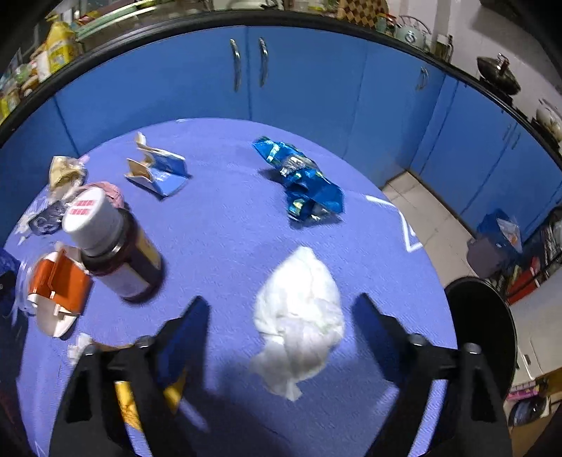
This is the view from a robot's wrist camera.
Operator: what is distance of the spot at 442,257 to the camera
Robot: 84.0 cm.
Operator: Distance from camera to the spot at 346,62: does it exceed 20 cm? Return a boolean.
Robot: True
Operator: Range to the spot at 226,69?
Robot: 30.5 cm.
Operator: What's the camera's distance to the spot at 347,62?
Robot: 41.2 cm.
